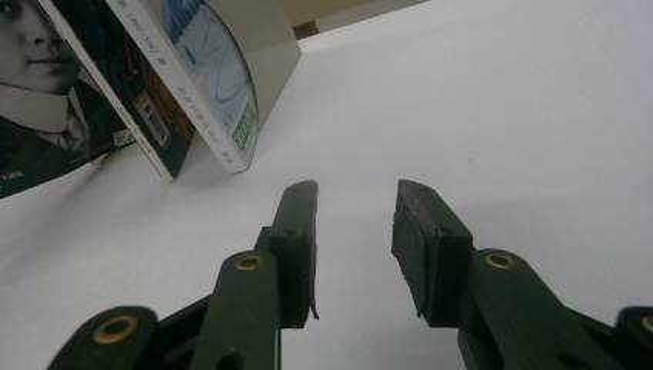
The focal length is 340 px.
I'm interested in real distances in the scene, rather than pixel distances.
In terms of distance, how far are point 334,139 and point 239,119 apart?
0.07 m

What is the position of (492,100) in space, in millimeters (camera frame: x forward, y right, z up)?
(212, 105, 54)

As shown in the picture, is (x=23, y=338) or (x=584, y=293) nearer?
(x=584, y=293)

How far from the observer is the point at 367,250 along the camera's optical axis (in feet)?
0.54

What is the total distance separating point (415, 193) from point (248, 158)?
0.594 ft

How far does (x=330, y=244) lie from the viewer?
0.18 metres

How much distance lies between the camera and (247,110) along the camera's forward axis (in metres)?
0.26

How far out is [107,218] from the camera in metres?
0.27

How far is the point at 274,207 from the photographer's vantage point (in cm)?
21.0

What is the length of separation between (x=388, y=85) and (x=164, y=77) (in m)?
0.16

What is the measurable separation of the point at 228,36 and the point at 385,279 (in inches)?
8.19

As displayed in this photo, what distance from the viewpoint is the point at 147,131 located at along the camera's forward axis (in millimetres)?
246

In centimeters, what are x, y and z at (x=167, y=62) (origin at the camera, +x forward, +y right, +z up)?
(19.2, -9.2, 7.1)

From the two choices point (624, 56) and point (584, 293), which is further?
point (624, 56)

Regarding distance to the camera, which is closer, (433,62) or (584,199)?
(584,199)

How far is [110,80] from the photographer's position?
0.22 m

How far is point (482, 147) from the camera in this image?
0.19 m

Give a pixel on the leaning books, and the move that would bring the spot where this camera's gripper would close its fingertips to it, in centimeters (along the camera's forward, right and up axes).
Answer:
(200, 93), offset (9.6, -8.7, 6.4)
